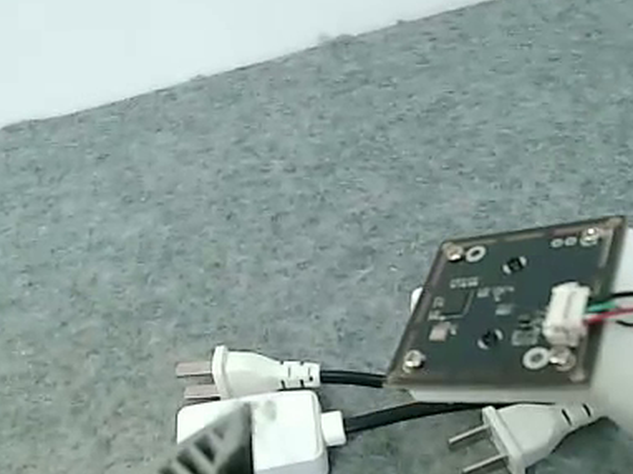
(1) I'd like the distance from the camera to the socket at x=267, y=438. Measure in m.
Solution: Approximately 0.236 metres
(2) Work out how far the socket at x=267, y=438 is from the straddled plug at x=519, y=435. Measure in m.
Solution: Approximately 0.079 metres
(3) Depth to the straddled plug at x=519, y=435, please. Measure in m.
Solution: Approximately 0.226 metres
(4) Would you say the spot at x=229, y=63 or the spot at x=325, y=221 is farther from the camera?
Solution: The spot at x=229, y=63
(5) Which is farther out, the spot at x=164, y=88 or the spot at x=420, y=440?
Solution: The spot at x=164, y=88
(6) What's the depth to the spot at x=121, y=173 (m)?
Solution: Approximately 0.375 metres
(7) How far is the spot at x=229, y=63 away from the spot at x=507, y=52 (m)?
Solution: Approximately 0.153 metres
